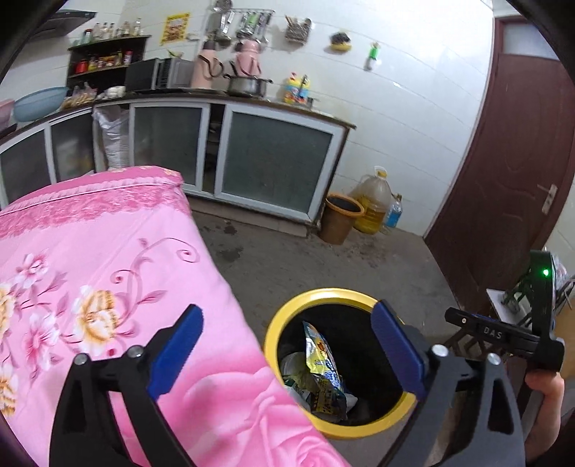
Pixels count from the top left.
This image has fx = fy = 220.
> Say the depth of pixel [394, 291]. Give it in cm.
~119.7 centimetres
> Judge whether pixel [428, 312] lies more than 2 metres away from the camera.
no
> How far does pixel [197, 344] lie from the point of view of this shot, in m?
~0.214 metres
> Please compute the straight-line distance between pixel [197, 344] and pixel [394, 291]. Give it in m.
~1.241 metres
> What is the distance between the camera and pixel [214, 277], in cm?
~31.8 centimetres
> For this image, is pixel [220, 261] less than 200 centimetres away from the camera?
yes
